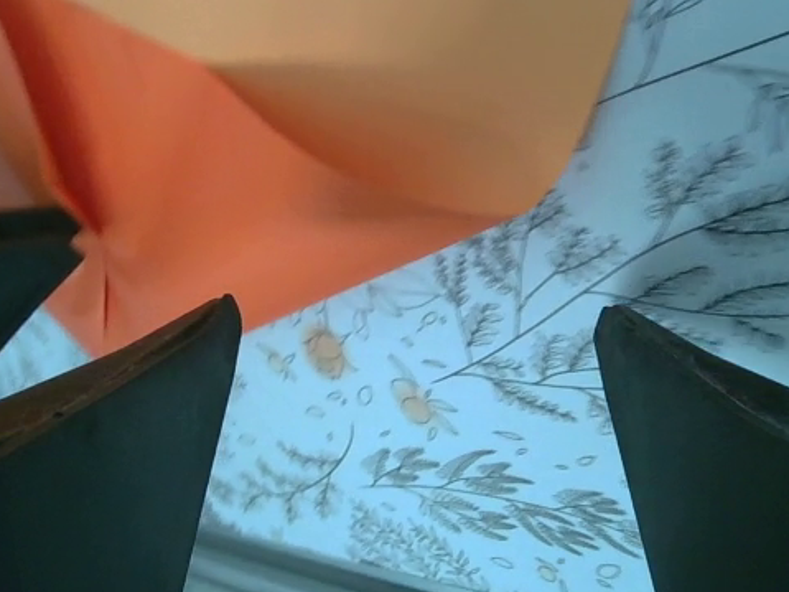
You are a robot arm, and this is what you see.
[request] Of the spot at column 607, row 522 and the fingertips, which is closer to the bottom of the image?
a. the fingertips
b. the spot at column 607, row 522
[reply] b
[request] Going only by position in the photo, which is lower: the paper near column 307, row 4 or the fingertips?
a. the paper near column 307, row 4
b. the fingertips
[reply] b
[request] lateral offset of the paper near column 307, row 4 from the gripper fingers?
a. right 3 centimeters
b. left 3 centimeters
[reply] b
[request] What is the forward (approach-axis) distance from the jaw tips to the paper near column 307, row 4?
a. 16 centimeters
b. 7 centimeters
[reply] b
